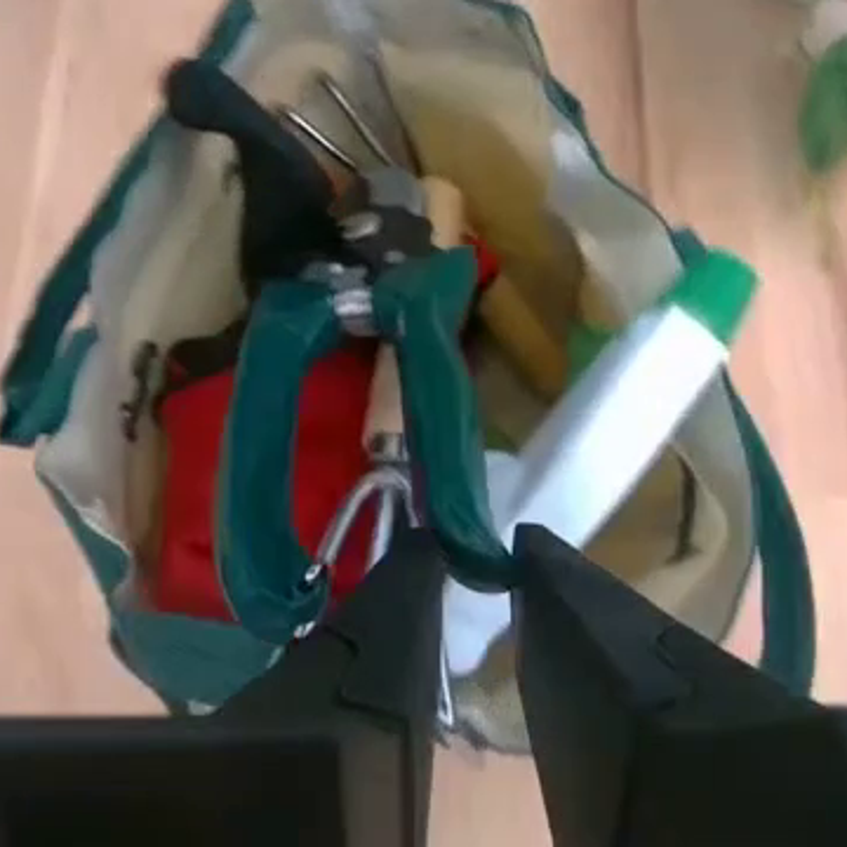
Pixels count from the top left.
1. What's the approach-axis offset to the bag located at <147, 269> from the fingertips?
7.6 centimeters
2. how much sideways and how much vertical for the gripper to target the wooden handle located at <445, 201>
left by 0.2 centimeters, up by 4.3 centimeters
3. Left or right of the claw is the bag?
left
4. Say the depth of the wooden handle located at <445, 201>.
17.4 centimeters
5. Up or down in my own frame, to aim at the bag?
up
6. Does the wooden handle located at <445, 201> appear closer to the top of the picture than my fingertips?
yes
